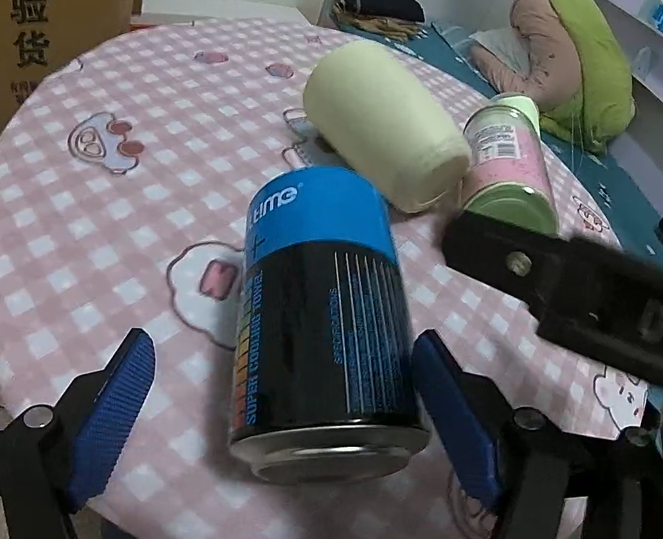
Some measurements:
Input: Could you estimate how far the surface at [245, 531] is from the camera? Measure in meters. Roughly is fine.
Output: 0.13 meters
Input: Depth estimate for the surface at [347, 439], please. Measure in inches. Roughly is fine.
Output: 4 inches
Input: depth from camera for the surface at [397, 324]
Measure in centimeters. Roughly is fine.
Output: 13 centimeters
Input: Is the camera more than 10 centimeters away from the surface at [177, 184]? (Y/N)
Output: Y
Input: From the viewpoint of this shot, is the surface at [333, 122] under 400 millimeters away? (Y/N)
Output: Y
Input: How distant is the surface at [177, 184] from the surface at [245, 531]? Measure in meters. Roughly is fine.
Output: 0.19 meters
